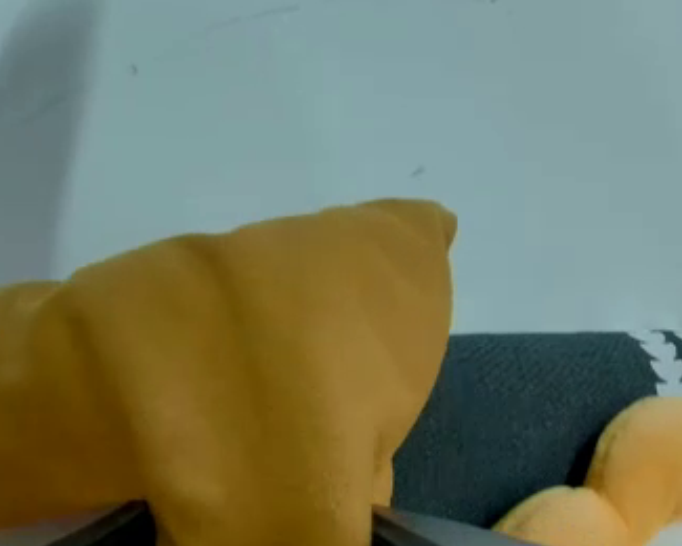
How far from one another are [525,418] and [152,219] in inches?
13.29

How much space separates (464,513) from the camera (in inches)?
7.11

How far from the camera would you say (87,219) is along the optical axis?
0.831 ft

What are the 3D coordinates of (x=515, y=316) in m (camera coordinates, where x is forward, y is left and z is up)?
(0.264, -0.145, -0.029)

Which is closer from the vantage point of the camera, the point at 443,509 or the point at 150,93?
the point at 443,509

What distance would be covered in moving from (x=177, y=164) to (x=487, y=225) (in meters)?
0.26

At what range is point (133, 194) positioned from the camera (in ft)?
0.84

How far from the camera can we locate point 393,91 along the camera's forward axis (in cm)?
26.4

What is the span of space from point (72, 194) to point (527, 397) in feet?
1.43

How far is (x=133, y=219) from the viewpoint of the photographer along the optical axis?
0.837 ft

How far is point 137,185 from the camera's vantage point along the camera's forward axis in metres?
0.26

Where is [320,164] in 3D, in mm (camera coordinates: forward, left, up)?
(261, 14, 86)

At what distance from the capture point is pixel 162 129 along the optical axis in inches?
10.13

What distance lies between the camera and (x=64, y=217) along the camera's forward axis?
252 mm

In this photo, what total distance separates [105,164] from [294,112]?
0.18 meters

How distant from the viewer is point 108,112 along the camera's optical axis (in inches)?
10.06

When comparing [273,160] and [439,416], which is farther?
[273,160]

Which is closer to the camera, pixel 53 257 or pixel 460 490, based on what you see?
pixel 460 490

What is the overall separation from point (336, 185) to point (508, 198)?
13.8cm

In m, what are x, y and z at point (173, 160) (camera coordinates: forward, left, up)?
(0.257, 0.140, 0.106)

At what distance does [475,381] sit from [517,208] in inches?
5.60
